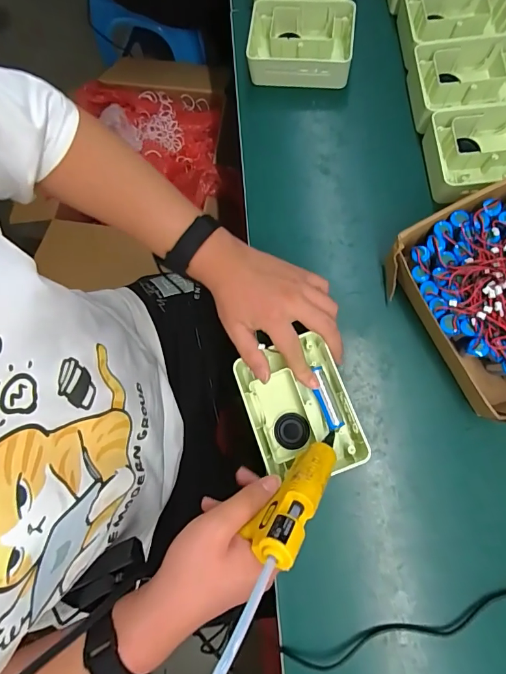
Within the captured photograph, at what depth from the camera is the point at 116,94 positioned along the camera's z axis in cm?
98.6

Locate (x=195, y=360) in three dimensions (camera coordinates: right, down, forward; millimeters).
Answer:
(-88, 28, 644)

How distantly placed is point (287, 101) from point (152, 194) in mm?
292

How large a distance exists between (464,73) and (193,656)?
1494mm

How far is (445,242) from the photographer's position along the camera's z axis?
406mm

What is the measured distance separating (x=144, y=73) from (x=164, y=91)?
0.381 ft

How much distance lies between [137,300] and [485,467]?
1.610ft

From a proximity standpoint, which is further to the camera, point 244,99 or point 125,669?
point 244,99

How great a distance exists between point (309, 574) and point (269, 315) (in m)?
0.275

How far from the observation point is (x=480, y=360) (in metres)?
0.445

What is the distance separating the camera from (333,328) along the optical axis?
0.415m

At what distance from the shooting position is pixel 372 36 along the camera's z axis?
1.702ft

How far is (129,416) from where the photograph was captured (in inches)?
15.81

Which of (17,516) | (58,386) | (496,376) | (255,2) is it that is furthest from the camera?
(255,2)

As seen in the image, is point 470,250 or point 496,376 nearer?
point 470,250

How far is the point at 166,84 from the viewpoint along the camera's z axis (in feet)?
3.246

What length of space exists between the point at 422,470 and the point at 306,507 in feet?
0.524

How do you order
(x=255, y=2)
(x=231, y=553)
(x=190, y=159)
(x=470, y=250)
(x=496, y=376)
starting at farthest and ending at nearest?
1. (x=190, y=159)
2. (x=255, y=2)
3. (x=496, y=376)
4. (x=470, y=250)
5. (x=231, y=553)

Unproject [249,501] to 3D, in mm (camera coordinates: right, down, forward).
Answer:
(-1, 141, 377)

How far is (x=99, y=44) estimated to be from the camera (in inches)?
44.43

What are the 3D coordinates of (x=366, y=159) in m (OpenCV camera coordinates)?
(0.155, -0.243, 0.506)

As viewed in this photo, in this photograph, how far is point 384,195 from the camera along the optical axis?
49.8cm

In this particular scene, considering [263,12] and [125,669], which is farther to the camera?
[263,12]
